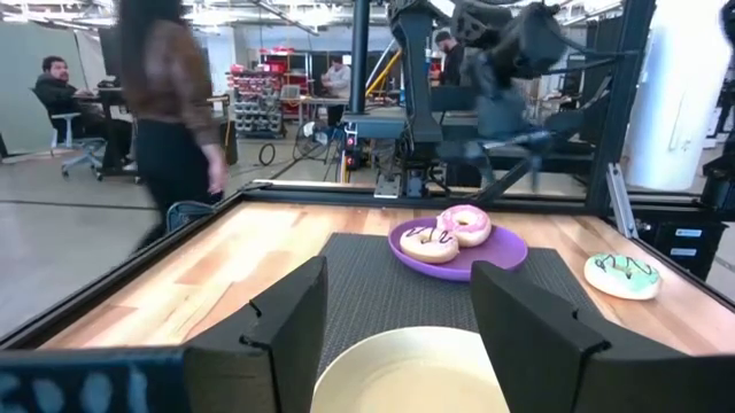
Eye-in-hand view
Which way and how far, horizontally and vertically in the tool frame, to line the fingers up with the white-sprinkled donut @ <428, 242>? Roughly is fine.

It's 0.07 m right and 0.16 m down.

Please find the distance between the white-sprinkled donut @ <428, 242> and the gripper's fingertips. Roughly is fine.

Estimated at 0.42 m.

